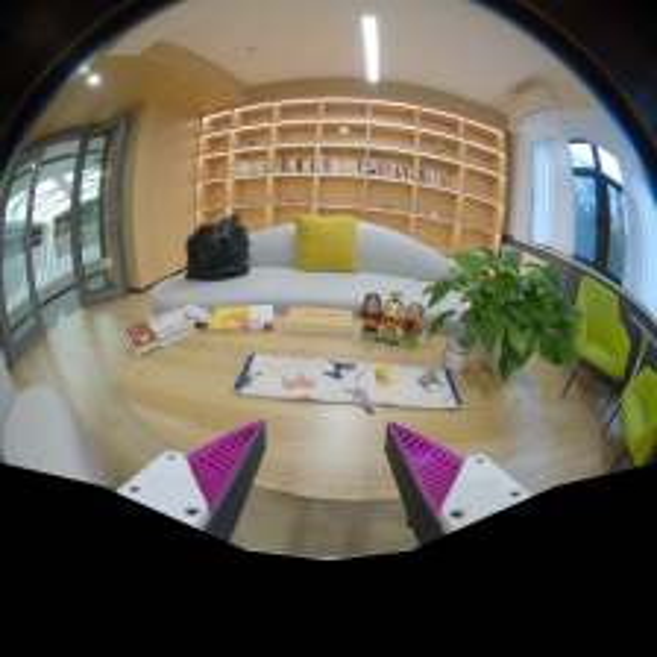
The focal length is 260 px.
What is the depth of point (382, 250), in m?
1.637
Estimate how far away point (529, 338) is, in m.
0.359
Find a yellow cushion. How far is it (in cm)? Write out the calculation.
Pixel: (327, 244)
Edge pixels: (297, 243), (356, 243)
Size in the image = 356 - 297 = 59 px
Physical size ≈ 37.0 cm
Depth = focal length × physical size / size in the image = 260 × 37.0 / 59 = 163.1 cm
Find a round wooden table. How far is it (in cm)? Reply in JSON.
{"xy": [324, 485], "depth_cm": 33.1}
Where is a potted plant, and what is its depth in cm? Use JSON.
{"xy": [505, 300], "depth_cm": 46.5}
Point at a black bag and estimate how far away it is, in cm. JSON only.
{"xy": [218, 250], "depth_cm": 122.8}
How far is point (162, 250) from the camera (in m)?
2.325
